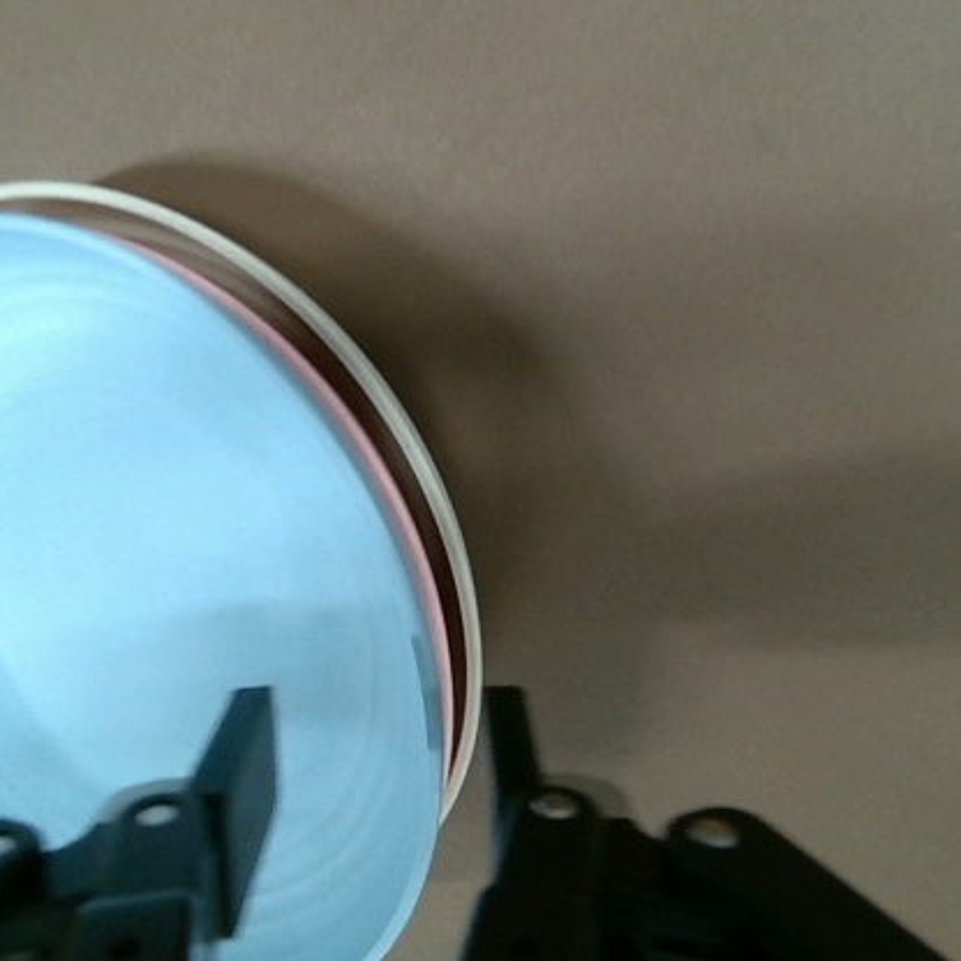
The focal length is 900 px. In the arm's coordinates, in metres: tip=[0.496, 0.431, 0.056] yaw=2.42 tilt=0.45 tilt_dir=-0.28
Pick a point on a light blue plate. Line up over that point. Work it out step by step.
Light blue plate: at (86, 548)
Spot straight below the gripper: (424, 672)
Offset right in the picture: about -0.090 m
Offset up in the picture: about 0.010 m
Picture right, in the arm's axes = (cos(yaw), sin(yaw)) = (cos(2.42), sin(2.42)) = (-0.751, 0.661)
Picture up, in the arm's axes = (-sin(yaw), cos(yaw)) = (-0.661, -0.751)
Move = offset right * picture right + offset up * picture up = -0.090 * (-0.751, 0.661) + 0.010 * (-0.661, -0.751) = (0.061, -0.067) m
Target = tip + move = (0.496, 0.431) + (0.061, -0.067) = (0.557, 0.364) m
Length of the move = sqrt(0.061^2 + (-0.067)^2) = 0.091 m
Lined up to begin with (within 0.02 m)? 0.091 >= 0.02, so no
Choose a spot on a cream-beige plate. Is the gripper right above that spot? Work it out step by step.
Cream-beige plate: at (430, 488)
Spot straight below the gripper: (424, 672)
Offset right in the picture: about -0.003 m
Offset up in the picture: about 0.036 m
Picture right, in the arm's axes = (cos(yaw), sin(yaw)) = (cos(2.42), sin(2.42)) = (-0.751, 0.661)
Picture up, in the arm's axes = (-sin(yaw), cos(yaw)) = (-0.661, -0.751)
Move = offset right * picture right + offset up * picture up = -0.003 * (-0.751, 0.661) + 0.036 * (-0.661, -0.751) = (-0.022, -0.029) m
Target = tip + move = (0.496, 0.431) + (-0.022, -0.029) = (0.474, 0.402) m
Length of the move = sqrt((-0.022)^2 + (-0.029)^2) = 0.036 m
Lined up (within 0.02 m)? 0.036 >= 0.02, so no
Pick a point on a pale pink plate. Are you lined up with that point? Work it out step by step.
Pale pink plate: at (366, 437)
Spot straight below the gripper: (424, 672)
Offset right in the picture: about -0.010 m
Offset up in the picture: about 0.051 m
Picture right, in the arm's axes = (cos(yaw), sin(yaw)) = (cos(2.42), sin(2.42)) = (-0.751, 0.661)
Picture up, in the arm's axes = (-sin(yaw), cos(yaw)) = (-0.661, -0.751)
Move = offset right * picture right + offset up * picture up = -0.010 * (-0.751, 0.661) + 0.051 * (-0.661, -0.751) = (-0.026, -0.045) m
Target = tip + move = (0.496, 0.431) + (-0.026, -0.045) = (0.470, 0.386) m
Length of the move = sqrt((-0.026)^2 + (-0.045)^2) = 0.052 m
Lined up (within 0.02 m)? 0.052 >= 0.02, so no
